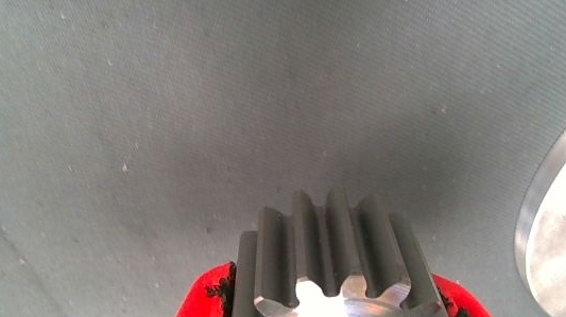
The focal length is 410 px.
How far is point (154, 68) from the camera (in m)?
0.101
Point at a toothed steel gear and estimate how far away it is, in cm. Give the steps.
Location: (339, 315)
Opposite edges: (235, 296), (441, 301)
Size in the image = √((441 - 235)² + (301 - 296)²) = 206 px
True size ≈ 3.8 cm
Depth = focal length × true size / size in the image = 410 × 3.8 / 206 = 7.6 cm
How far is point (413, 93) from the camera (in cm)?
11.1
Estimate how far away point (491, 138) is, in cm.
12.1
